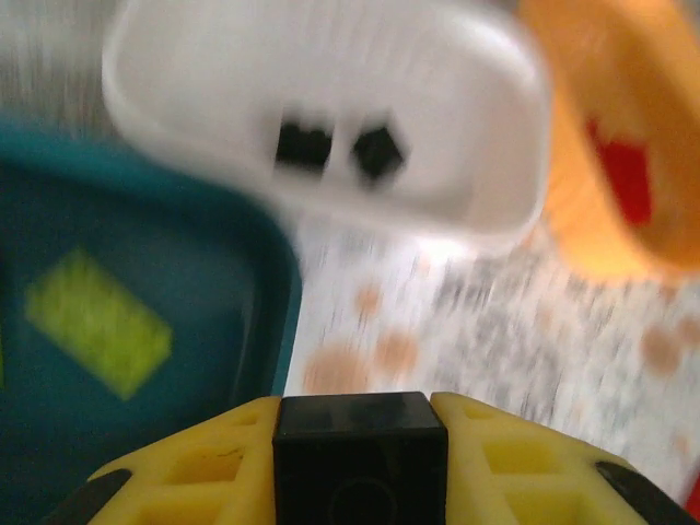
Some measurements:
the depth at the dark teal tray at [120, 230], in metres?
The camera is 0.236 m from the dark teal tray at [120, 230].
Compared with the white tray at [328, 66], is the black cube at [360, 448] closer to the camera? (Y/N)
Y
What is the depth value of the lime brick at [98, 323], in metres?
About 0.207 m from the camera.
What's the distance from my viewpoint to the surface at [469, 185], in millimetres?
I'd say 313 mm.
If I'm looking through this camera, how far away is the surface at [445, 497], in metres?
Approximately 0.062 m.
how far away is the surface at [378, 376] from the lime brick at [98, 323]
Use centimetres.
Roughly 15.6 cm in a straight line.
